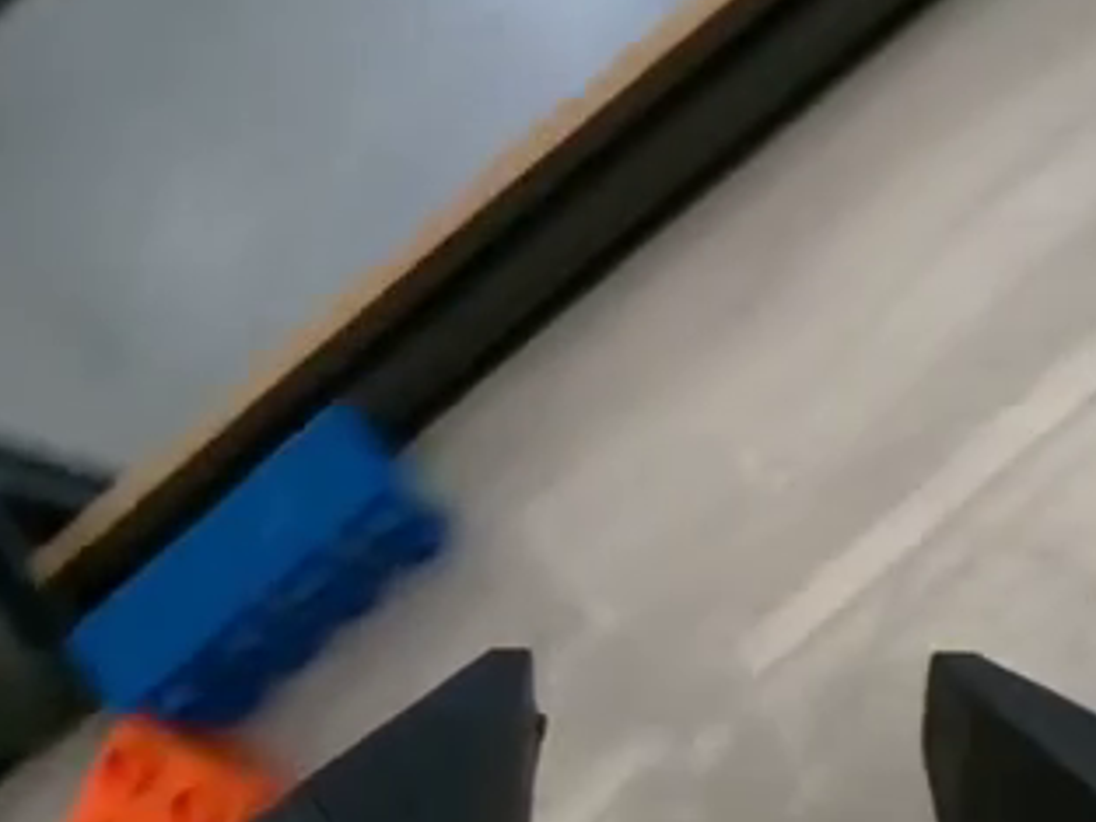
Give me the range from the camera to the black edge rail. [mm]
I'd estimate 218 mm.
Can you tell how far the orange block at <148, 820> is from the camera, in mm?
Approximately 205 mm.
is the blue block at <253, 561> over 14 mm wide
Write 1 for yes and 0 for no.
1
